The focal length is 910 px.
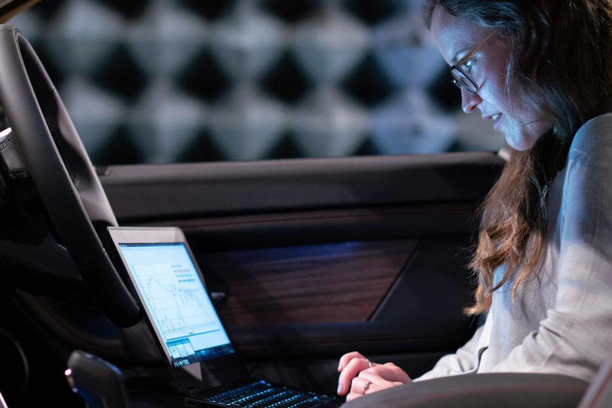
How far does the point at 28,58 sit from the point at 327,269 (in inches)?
35.3

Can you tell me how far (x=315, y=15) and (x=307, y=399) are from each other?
4.08 ft

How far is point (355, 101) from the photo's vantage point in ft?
7.86

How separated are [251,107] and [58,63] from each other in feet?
1.65

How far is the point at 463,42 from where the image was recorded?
1.32 meters

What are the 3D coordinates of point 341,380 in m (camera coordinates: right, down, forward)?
(0.06, 0.29, 1.48)

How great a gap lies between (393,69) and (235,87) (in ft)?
1.38

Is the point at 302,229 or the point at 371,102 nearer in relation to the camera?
the point at 302,229

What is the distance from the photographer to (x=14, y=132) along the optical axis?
1.13 meters

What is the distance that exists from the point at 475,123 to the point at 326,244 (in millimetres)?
626

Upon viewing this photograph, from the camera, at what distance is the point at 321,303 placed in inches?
78.4

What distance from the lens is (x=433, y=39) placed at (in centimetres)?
139

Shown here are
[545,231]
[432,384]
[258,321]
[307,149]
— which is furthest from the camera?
[307,149]

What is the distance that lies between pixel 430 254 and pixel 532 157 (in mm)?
661

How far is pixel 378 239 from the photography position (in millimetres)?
2014

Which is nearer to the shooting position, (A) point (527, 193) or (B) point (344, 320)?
(A) point (527, 193)

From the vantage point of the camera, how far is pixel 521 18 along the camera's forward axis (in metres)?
1.25

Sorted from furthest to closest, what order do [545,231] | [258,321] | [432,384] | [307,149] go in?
[307,149]
[258,321]
[545,231]
[432,384]

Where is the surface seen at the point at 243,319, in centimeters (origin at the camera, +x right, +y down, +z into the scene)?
(-13, 25, 195)

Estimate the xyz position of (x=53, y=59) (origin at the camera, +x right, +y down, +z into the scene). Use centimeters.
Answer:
(-64, -36, 228)

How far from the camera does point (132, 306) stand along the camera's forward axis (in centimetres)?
125

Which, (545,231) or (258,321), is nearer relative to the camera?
(545,231)

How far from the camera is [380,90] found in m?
2.41
